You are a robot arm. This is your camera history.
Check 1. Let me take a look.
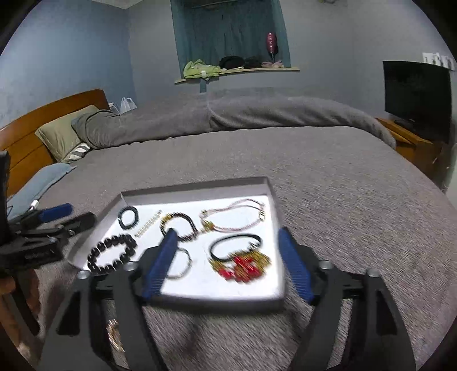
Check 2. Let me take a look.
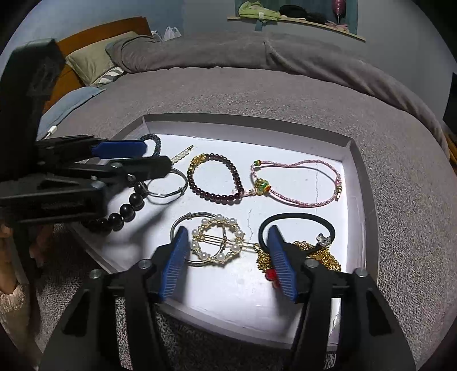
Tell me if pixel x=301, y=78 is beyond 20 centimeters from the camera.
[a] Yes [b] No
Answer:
a
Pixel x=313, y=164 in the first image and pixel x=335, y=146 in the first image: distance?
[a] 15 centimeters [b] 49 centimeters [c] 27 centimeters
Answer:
a
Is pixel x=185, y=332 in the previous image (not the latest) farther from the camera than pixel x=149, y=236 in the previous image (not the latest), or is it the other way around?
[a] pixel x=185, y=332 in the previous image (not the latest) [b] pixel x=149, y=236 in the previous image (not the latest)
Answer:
b
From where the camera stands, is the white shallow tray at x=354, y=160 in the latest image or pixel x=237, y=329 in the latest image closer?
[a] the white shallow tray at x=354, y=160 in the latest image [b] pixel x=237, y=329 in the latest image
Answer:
b
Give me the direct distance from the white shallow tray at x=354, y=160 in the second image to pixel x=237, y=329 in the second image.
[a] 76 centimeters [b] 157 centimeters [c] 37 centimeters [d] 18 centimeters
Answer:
d
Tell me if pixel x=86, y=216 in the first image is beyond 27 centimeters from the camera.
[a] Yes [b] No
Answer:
b
